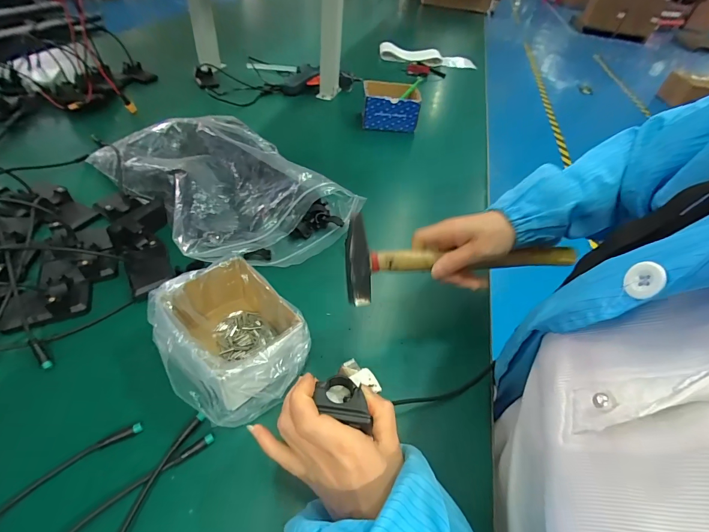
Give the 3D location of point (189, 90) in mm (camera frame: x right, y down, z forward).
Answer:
(-423, -451, 872)

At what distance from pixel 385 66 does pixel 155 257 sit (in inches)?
43.07

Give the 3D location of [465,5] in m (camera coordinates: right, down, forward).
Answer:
(0.651, -1.526, 1.988)

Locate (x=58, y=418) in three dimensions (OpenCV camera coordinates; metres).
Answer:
(-0.273, 0.140, 0.314)

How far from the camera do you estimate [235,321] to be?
15.53 inches

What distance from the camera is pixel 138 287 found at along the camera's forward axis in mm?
403

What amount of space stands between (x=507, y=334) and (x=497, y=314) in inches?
1.00

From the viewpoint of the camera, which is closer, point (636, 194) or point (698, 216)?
point (698, 216)

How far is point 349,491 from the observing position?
22.1cm

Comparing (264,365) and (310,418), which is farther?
(264,365)

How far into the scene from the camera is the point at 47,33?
1.06 meters

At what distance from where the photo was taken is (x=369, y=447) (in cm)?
22.7

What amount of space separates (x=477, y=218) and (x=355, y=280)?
0.483 feet

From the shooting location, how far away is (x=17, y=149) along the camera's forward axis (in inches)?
24.82

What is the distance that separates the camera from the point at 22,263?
417 millimetres

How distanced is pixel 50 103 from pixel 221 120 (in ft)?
1.37

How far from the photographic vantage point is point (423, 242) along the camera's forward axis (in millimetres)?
367

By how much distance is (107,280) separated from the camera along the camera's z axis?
42.1 cm

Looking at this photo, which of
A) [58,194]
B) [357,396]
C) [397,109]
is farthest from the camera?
[397,109]

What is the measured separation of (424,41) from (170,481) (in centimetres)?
286.6

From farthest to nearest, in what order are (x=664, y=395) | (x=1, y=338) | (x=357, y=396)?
(x=1, y=338)
(x=357, y=396)
(x=664, y=395)

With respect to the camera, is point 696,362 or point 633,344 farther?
point 633,344

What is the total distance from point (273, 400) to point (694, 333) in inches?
12.06
